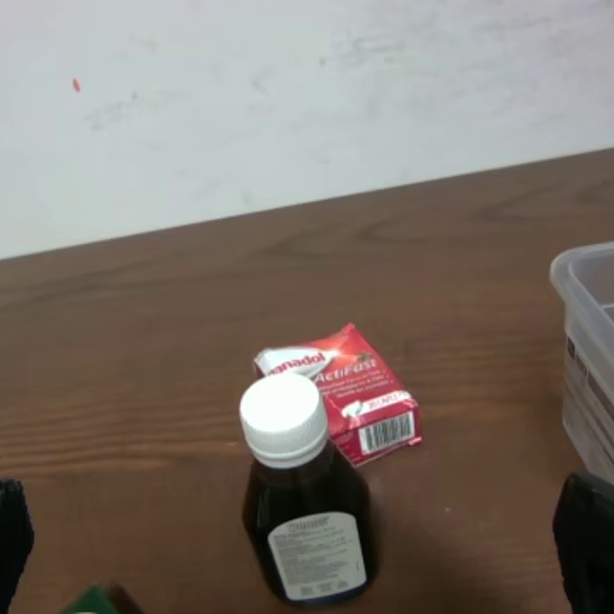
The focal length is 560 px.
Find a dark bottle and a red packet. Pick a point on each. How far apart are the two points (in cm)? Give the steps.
Dark bottle: at (306, 502), depth ≈ 20.6 cm
Red packet: at (374, 425), depth ≈ 29.2 cm
Offset across the image ≈ 4.2 cm
Depth offset = 29.2 - 20.6 = 8.6 cm
Straight-line distance = sqrt(offset across the image^2 + depth offset^2) = sqrt(4.2^2 + 8.6^2) = 9.6 cm
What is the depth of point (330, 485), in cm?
20.9
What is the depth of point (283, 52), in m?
0.525
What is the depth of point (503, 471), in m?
0.284
